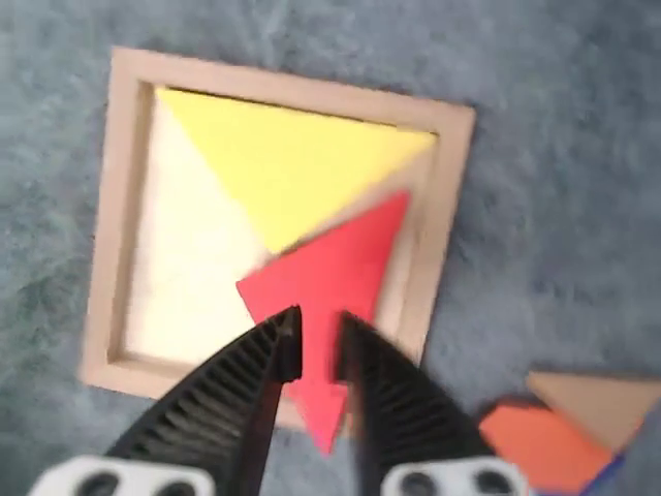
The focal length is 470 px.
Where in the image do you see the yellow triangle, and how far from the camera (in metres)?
(290, 166), 0.164 metres

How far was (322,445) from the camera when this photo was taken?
0.586 ft

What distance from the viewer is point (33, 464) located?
205 millimetres

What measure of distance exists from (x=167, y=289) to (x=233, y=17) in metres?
0.103

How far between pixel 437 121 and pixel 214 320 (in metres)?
0.109

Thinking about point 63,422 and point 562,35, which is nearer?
point 562,35

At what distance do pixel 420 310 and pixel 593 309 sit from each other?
61 millimetres

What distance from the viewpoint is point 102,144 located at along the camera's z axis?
0.178 metres

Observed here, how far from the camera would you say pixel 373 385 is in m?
0.097

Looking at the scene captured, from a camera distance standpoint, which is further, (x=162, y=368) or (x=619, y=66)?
(x=162, y=368)

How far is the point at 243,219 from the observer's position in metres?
0.174

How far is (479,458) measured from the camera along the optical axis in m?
0.077

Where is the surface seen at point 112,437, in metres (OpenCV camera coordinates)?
(-0.090, 0.082, 0.198)

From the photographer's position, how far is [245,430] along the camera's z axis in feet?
0.277

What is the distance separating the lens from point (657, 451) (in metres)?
0.170

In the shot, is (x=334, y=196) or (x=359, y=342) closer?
(x=359, y=342)

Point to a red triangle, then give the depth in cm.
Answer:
(331, 273), 16.8 cm

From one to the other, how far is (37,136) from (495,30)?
6.74 inches

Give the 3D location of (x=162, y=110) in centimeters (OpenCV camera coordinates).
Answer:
(-5.9, -4.8, 17.0)
